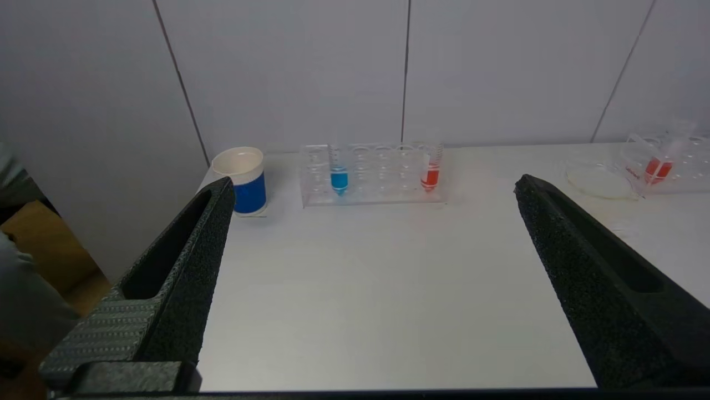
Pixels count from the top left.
Estimate how far from the lens the point at x=485, y=182 is. I need it in centimeters. Format: JSON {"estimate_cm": 62.8}
So which is further, the point at x=127, y=320 or the point at x=208, y=75? Format: JSON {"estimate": "point at x=208, y=75"}
Tell me whether the point at x=77, y=114 is closer to the camera than the point at x=302, y=238. Format: JSON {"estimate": false}
What distance is the point at x=250, y=315 from the camera at? I need it in centimeters. Format: JSON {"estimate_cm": 43.9}
What distance separates the point at x=324, y=378 from the camera? I need it in centimeters. Format: JSON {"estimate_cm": 37.6}
